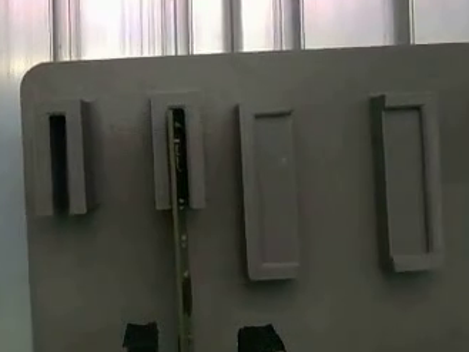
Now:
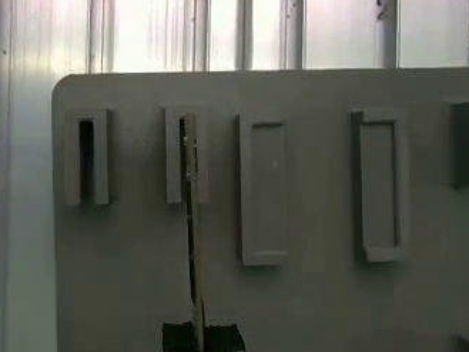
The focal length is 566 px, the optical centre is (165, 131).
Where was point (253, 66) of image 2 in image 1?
[244, 47]
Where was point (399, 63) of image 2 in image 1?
[415, 36]
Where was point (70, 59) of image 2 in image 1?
[32, 50]
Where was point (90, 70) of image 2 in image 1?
[58, 60]
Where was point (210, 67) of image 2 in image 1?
[196, 51]
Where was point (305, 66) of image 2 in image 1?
[305, 45]
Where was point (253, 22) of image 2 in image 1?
out of view
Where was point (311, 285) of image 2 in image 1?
[325, 300]
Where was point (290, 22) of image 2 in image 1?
out of view
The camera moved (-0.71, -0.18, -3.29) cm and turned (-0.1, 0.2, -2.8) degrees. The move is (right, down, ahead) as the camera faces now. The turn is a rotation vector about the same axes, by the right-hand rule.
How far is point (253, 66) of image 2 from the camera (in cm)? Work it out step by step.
Match in image 1: (244, 47)
Lens distortion: small
Corrected for the turn = (244, 47) rotated by (0.1, -0.2, 2.8) degrees = (246, 50)
Shift in y = 50 - 66 = -16 px
Pixels from centre = 50 - 131 = -81 px
Depth = (focal length * move down - pixels from centre * move ahead) / shift = (566 * (-0.18) - (-81) * (-3.29)) / (-16) = (-101.88 - 266.49) / (-16) = -368.37 / (-16) = 23.0 cm
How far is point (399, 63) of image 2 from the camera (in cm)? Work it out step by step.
Match in image 1: (415, 36)
Lens distortion: small
Corrected for the turn = (415, 36) rotated by (0.1, -0.2, 2.8) degrees = (417, 47)
Shift in x = 417 - 399 = 18 px
Pixels from centre = 417 - 165 = 252 px
Depth = (focal length * move right - pixels from centre * move ahead) / shift = (566 * (-0.71) - 252 * (-3.29)) / 18 = (-401.86 - (-829.08)) / 18 = 427.22 / 18 = 23.7 cm
